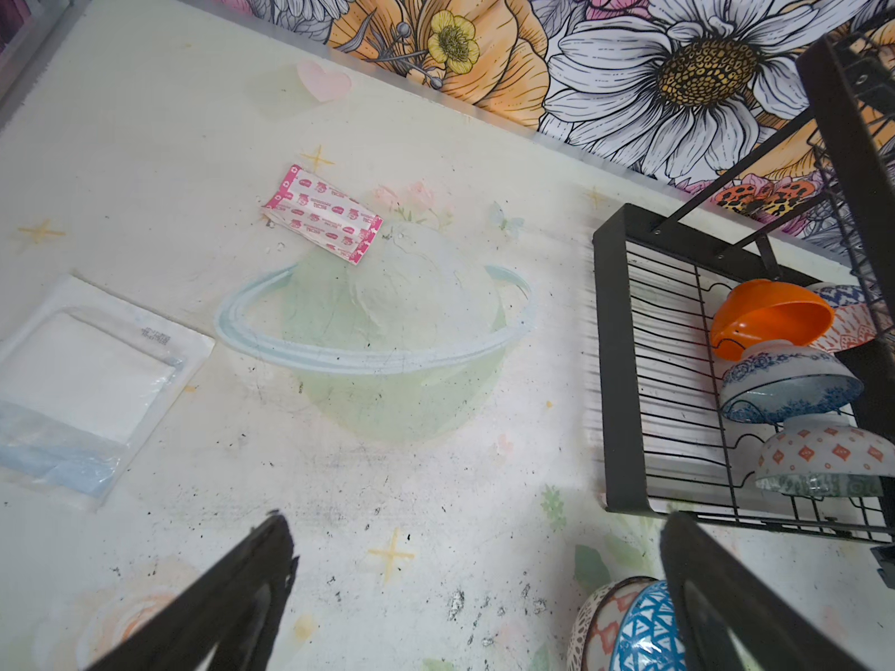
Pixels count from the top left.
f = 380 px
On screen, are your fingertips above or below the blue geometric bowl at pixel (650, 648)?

In the image, the fingertips are above the blue geometric bowl at pixel (650, 648).

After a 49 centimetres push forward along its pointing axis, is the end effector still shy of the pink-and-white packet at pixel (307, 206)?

no

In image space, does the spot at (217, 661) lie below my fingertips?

Yes.

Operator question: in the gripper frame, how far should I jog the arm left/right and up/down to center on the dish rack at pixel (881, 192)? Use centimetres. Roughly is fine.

It's 21 centimetres right and 6 centimetres up.

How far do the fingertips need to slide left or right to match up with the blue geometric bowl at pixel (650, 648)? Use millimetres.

Approximately 106 millimetres right.

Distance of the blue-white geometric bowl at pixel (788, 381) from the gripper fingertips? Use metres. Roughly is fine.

Estimated at 0.39 metres.

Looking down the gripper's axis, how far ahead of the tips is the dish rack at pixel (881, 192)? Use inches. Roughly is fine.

Close to 5 inches.

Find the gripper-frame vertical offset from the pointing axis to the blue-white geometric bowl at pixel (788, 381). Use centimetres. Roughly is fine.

Move 12 centimetres down.

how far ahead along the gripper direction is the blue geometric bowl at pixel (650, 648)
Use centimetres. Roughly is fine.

About 6 centimetres along the axis.

